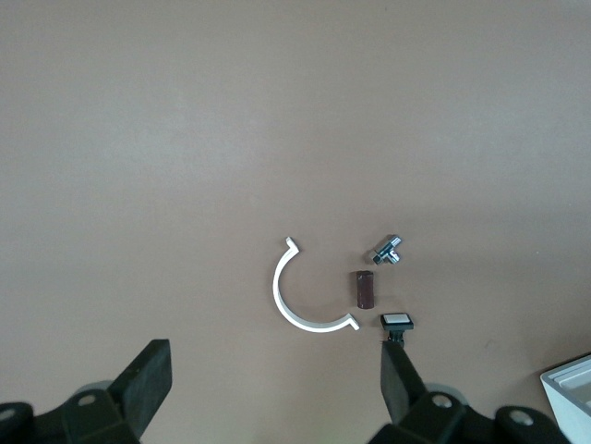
Pixel (323, 44) — depth (centimeters)?
57.5

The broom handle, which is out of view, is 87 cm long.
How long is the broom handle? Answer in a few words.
87 cm long

What's the depth of the white curved clip near (289, 314) in this frame (centimeters)?
62.6

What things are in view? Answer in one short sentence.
A white curved piece, a shiny metallic T-shaped fitting, a dark brown cylinder, a small black piece with a pale top, part of a white container and black gripper fingers are in view.

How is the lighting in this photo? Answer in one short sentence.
The lighting is soft and somewhat dim, with faint shadows on the surface.

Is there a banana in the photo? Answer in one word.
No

From pixel (320, 330), how far is the white curved clip near (289, 314) (centimeters)?
6.2

